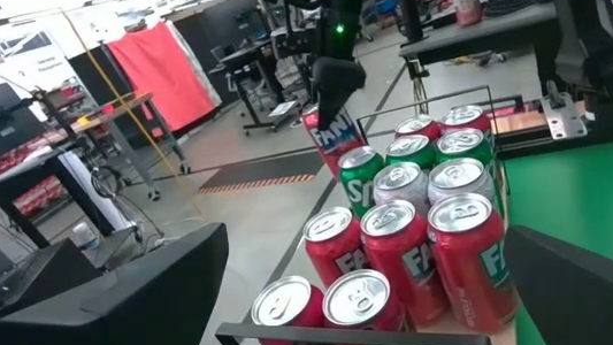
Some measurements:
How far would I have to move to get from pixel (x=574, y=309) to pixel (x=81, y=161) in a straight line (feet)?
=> 11.4 feet
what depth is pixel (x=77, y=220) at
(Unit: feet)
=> 12.8 feet
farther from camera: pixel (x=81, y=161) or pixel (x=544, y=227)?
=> pixel (x=81, y=161)
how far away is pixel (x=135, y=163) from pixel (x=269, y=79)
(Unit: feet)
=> 5.8 feet
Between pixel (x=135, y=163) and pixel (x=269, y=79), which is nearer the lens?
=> pixel (x=135, y=163)
